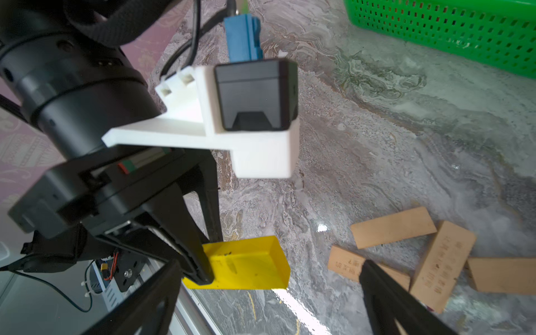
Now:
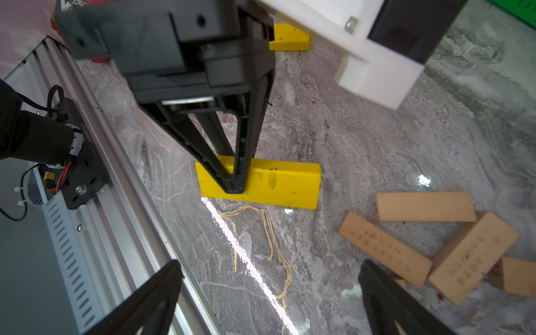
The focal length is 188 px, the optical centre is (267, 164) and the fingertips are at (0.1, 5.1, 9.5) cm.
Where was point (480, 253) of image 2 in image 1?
[447, 260]
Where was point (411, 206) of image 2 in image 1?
[380, 230]
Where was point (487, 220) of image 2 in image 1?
[445, 228]
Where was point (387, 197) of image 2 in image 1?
[359, 227]
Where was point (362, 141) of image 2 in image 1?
[331, 180]
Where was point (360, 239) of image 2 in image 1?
[346, 269]
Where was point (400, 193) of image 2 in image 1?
[369, 220]
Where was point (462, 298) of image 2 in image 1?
[445, 306]
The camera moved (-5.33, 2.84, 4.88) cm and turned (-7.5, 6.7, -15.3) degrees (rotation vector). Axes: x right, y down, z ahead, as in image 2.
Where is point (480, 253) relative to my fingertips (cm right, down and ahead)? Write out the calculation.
Match in image 1: (447, 260)
Lens distortion: small
With the camera's turn undone = (447, 260) rotated by (7.5, -6.7, 15.3) degrees = (377, 259)
Disparity in x = 377 - 480 = -103 px
Pixels from centre = 377 - 267 = 110 px
Depth = (focal length · move right - pixels from centre · move ahead) / disparity = (188 · (-5.33) - 110 · 4.88) / (-103) = (-1002.04 - 536.8) / (-103) = -1538.84 / (-103) = 14.9 cm
Right of the camera ≈ 16.9 cm
Down from the camera ≈ 6.6 cm
Offset = (right, down, depth) - fingertips = (16.9, 6.6, 14.9) - (0.1, 5.1, 9.5) = (16.8, 1.5, 5.4) cm
Between the fingers? no
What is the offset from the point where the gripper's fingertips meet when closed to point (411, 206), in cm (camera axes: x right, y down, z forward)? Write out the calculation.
Match in image 1: (380, 230)
Lens distortion: small
With the camera's turn undone = (380, 230) rotated by (7.5, -6.7, 15.3) degrees = (332, 223)
Disparity in x = 332 - 411 = -79 px
Pixels from centre = 332 - 267 = 65 px
Depth = (focal length · move right - pixels from centre · move ahead) / disparity = (188 · (-5.33) - 65 · 4.88) / (-79) = (-1002.04 - 317.2) / (-79) = -1319.24 / (-79) = 16.7 cm
Right of the camera ≈ 12.8 cm
Down from the camera ≈ 3.5 cm
Offset = (right, down, depth) - fingertips = (12.8, 3.5, 16.7) - (0.1, 5.1, 9.5) = (12.7, -1.6, 7.2) cm
Between the fingers? no
